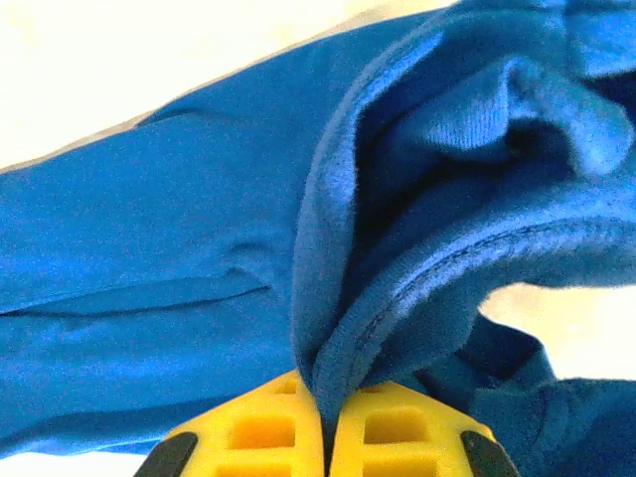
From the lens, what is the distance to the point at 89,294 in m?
0.263

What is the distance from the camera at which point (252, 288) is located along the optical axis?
0.223 meters

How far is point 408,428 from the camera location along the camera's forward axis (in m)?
0.070

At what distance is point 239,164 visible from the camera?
0.704 feet

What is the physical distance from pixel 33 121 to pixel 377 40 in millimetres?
248

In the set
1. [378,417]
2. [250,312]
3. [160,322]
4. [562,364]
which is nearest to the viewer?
[378,417]

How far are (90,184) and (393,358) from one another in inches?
9.04

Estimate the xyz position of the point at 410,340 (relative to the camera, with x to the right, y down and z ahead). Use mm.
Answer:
(21, 22, 88)

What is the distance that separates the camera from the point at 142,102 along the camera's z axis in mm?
244

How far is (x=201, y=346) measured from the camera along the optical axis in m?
0.230

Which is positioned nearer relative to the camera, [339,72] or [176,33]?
[339,72]

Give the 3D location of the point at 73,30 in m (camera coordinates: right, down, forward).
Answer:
(-0.162, -0.140, 0.255)

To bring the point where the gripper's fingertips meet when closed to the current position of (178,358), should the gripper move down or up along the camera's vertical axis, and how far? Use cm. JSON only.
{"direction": "down", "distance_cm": 3.5}

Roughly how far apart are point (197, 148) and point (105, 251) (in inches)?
3.56

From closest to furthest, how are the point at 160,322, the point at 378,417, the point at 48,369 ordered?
1. the point at 378,417
2. the point at 160,322
3. the point at 48,369

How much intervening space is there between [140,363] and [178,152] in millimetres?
133

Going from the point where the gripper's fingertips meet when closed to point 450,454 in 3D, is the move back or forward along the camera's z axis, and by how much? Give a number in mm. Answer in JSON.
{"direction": "back", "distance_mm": 36}

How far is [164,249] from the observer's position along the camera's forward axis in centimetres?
23.0

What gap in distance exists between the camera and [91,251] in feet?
0.806

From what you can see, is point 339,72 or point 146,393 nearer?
point 339,72

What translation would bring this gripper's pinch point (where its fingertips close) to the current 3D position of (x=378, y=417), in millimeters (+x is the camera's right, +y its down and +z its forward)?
(10, -3, -23)

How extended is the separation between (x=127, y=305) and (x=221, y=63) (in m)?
0.163

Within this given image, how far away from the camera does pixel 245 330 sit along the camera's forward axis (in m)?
0.221

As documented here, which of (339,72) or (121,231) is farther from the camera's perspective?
(121,231)

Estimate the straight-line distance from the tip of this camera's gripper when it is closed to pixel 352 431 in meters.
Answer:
0.028

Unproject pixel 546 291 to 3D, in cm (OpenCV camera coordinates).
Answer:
(10.8, 2.3, 18.4)

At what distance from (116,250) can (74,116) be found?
0.102m
